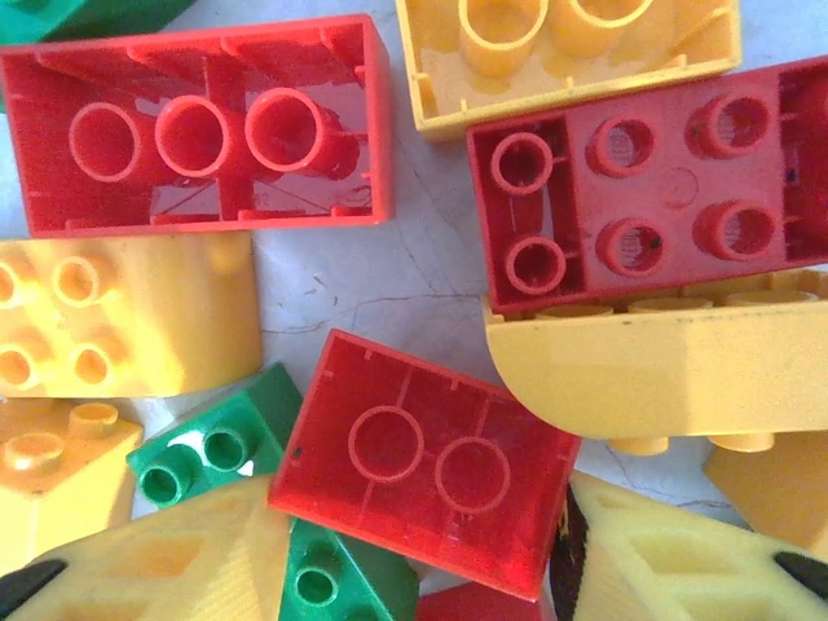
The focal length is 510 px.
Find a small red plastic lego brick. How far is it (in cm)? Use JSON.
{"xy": [686, 184], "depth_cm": 7.9}
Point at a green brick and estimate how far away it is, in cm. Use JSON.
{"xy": [234, 439], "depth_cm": 10.1}
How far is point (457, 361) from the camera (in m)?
0.110
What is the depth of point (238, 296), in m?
0.107
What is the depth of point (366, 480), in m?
0.090
